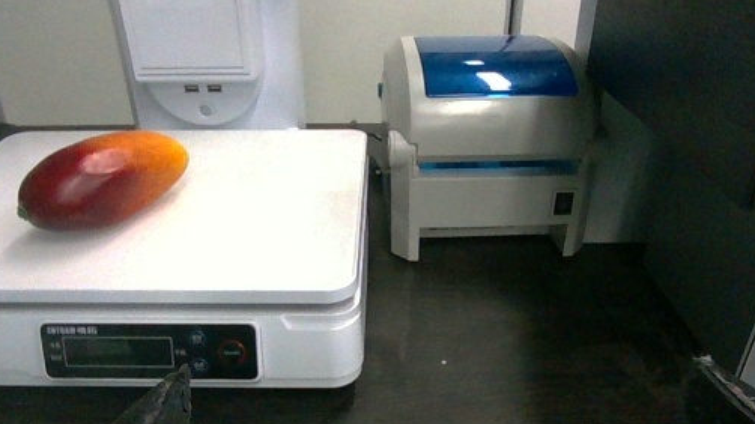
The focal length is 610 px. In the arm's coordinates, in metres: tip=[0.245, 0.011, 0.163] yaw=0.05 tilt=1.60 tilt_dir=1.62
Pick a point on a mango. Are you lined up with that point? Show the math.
Mango: pixel (101, 176)
Spot straight below the gripper: below the image
Gap right in the image ≈ -0.188 m
Gap up in the image ≈ 0.287 m
Image right, in the arm's axes = (cos(yaw), sin(yaw)) = (cos(0.05), sin(0.05)) = (0.999, 0.050)
Image up, in the arm's axes = (-sin(yaw), cos(yaw)) = (-0.050, 0.999)
Move = gap right × image right + gap up × image up = -0.188 × (0.999, 0.050) + 0.287 × (-0.050, 0.999) = (-0.202, 0.277) m
Goal = tip + move = (0.245, 0.011) + (-0.202, 0.277) = (0.043, 0.288) m
Distance to move = √((-0.202)² + 0.277²) = 0.343 m
Lined up (within 0.02 m)? 0.343 ≥ 0.02, so no
